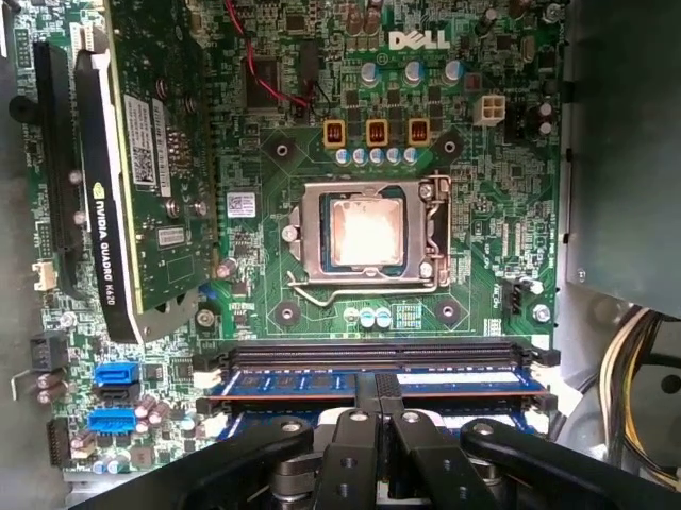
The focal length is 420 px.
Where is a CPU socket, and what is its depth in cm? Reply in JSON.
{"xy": [363, 234], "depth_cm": 18.8}
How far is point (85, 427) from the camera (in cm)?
20.6
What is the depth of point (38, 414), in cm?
19.8
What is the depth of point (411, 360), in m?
0.19
